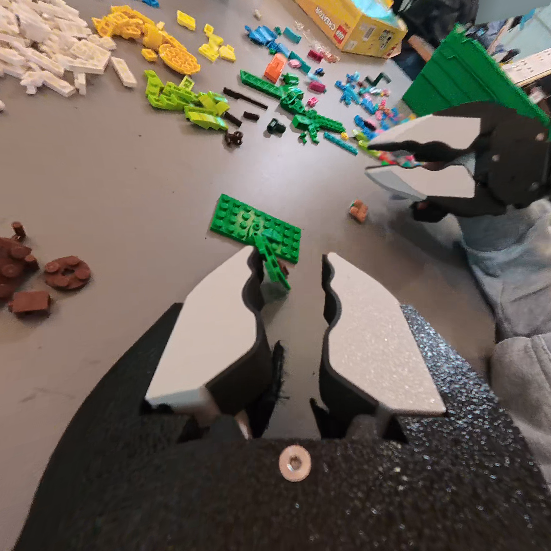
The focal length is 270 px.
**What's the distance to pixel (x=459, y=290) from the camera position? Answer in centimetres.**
Approximately 29.0 centimetres.

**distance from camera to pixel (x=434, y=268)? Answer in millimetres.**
Approximately 286 millimetres.

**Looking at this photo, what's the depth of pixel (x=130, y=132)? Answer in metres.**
Approximately 0.182 metres.

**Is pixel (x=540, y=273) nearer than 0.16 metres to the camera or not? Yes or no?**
No.

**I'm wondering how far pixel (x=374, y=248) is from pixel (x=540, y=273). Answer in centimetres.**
Approximately 18.7 centimetres.

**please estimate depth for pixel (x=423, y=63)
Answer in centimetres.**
Approximately 152.3 centimetres.

